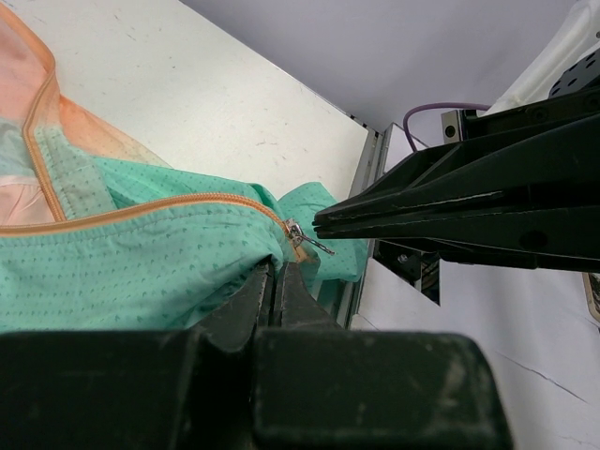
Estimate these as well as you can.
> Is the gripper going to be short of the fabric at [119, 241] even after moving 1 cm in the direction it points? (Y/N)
Y.
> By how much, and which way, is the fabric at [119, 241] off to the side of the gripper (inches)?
Left: 3.0 in.
